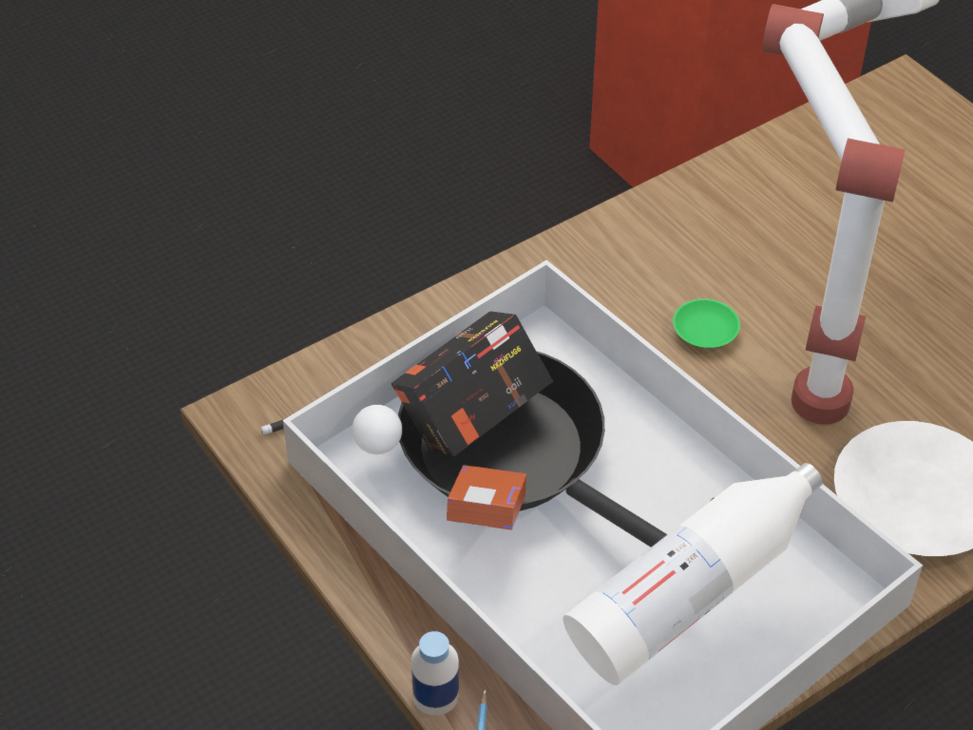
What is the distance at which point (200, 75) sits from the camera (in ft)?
11.597

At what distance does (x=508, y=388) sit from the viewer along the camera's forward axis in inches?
80.45

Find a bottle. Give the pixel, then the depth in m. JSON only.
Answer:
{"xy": [435, 675], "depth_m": 1.795}

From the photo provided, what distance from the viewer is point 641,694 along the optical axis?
1.861m

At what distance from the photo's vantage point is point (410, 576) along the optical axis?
1.942 metres

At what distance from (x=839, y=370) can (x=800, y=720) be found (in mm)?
716

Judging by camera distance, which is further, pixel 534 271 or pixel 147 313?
pixel 147 313

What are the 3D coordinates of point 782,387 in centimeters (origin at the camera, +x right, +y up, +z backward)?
(35.8, -2.7, -215.1)

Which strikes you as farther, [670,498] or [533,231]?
[533,231]

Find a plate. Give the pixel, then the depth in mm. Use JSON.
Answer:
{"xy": [911, 485], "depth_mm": 2046}

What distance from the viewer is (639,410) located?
2.122 meters

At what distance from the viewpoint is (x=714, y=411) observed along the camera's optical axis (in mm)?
2047

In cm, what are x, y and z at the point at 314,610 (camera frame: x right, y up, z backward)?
(-25.9, -37.1, -268.8)

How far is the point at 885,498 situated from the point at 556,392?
15.80 inches

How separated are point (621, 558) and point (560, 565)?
0.070 meters

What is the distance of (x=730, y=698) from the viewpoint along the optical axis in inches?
73.16

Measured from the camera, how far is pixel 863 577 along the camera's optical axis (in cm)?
196.1

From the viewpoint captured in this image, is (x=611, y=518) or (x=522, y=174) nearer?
(x=611, y=518)

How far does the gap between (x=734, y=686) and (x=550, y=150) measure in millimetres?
1699
